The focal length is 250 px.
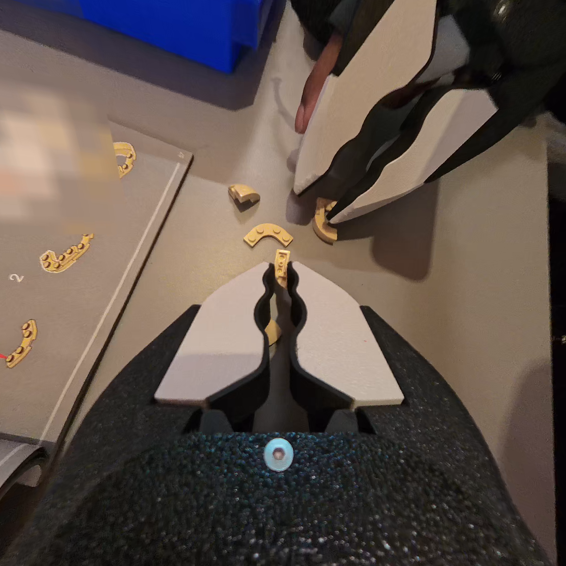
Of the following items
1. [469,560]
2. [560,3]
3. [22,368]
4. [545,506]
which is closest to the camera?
[469,560]

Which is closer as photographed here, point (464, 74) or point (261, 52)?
point (464, 74)

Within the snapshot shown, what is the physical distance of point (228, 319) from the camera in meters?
0.087

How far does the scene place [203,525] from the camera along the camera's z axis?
40 millimetres

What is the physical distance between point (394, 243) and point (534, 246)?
0.134 meters

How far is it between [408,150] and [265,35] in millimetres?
169

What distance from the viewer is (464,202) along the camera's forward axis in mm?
208

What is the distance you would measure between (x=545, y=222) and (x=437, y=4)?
0.220 meters

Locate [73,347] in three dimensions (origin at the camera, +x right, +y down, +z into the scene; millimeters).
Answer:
(-109, 34, 129)

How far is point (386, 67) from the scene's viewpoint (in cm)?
11.0

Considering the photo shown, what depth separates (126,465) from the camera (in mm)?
47

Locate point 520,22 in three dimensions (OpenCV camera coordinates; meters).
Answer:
(0.095, -0.104, 0.100)

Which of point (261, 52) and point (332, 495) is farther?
point (261, 52)

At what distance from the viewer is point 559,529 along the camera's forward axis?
18.0 centimetres

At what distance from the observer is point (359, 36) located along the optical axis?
0.104m

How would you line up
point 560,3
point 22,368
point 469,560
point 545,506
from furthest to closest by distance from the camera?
point 545,506 → point 22,368 → point 560,3 → point 469,560

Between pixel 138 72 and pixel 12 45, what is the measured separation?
0.074m

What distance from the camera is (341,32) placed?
0.388 ft

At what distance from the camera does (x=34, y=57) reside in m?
0.160

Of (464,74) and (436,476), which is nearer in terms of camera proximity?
(436,476)

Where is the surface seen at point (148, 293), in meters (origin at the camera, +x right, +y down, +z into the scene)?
(-0.079, 0.006, 0.146)

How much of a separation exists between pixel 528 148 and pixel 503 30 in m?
0.200
